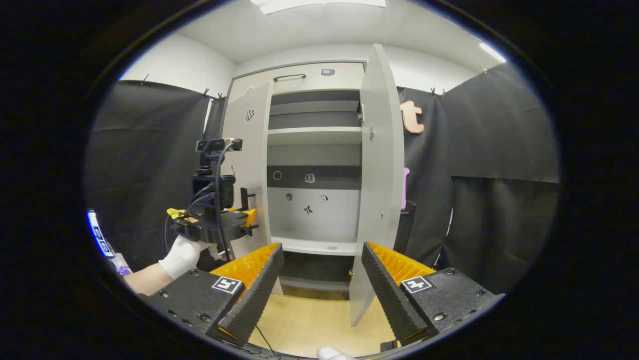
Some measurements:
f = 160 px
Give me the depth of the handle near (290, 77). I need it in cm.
It's about 44.4 centimeters away.

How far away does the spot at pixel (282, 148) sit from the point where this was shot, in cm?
80.5 centimeters from the camera.

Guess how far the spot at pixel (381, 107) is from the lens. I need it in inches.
About 8.4 inches from the camera.

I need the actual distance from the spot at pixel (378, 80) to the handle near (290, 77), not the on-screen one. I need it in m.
Roughly 0.391 meters in a straight line.

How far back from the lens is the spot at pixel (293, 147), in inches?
Around 31.5 inches.

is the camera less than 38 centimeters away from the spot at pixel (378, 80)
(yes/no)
yes

